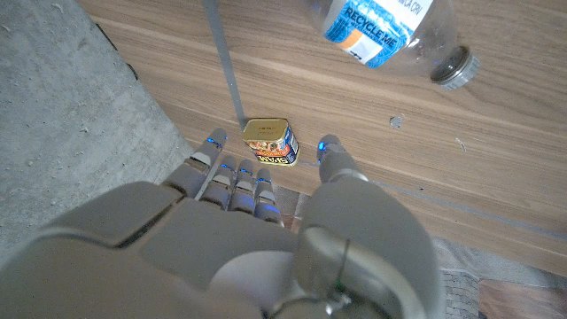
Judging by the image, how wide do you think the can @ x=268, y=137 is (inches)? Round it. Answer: 4 inches.
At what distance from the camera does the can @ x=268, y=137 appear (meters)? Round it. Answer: 0.36 meters.
